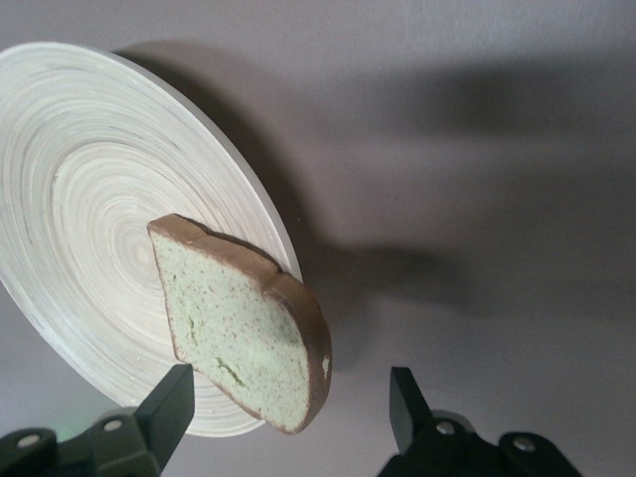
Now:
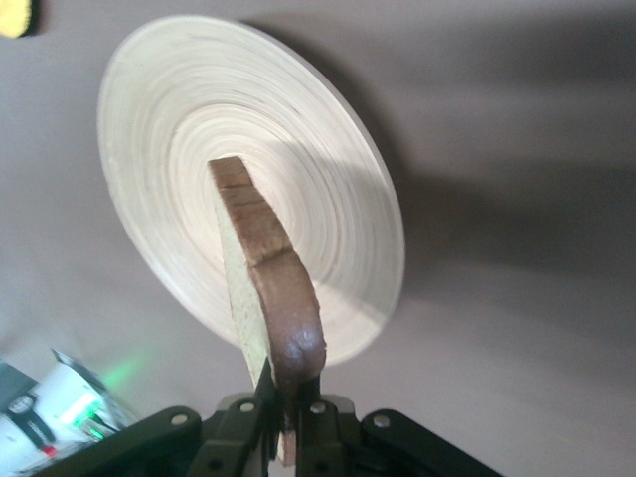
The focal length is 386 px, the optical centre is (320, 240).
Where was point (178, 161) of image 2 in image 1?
[63, 208]
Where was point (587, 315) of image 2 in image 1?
[516, 357]
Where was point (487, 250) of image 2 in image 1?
[404, 292]
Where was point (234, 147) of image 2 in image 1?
[121, 190]
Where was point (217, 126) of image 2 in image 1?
[100, 168]
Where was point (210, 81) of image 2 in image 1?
[83, 118]
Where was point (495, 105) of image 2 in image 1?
[390, 133]
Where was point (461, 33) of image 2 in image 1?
[345, 56]
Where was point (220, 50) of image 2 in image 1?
[85, 81]
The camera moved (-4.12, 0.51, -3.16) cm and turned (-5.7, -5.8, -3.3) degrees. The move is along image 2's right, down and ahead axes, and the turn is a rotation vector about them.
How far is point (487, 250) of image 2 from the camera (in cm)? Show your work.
In image 1: (404, 292)
Lens distortion: small
Corrected for the turn = (404, 292) rotated by (5.7, 5.8, 3.3) degrees = (443, 260)
Shift in x = 443 - 487 = -44 px
Pixels from centre = 443 - 320 = 123 px
Depth = (focal length · move right - pixels from centre · move ahead) / shift = (386 · (-4.12) - 123 · (-3.16)) / (-44) = (-1590.32 - (-388.68)) / (-44) = -1201.64 / (-44) = 27.3 cm
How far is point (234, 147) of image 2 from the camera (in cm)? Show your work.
In image 1: (121, 190)
Lens distortion: small
Corrected for the turn = (121, 190) rotated by (5.7, 5.8, 3.3) degrees = (169, 143)
Shift in x = 169 - 234 = -65 px
Pixels from centre = 169 - 320 = -151 px
Depth = (focal length · move right - pixels from centre · move ahead) / shift = (386 · (-4.12) - (-151) · (-3.16)) / (-65) = (-1590.32 - 477.16) / (-65) = -2067.48 / (-65) = 31.8 cm
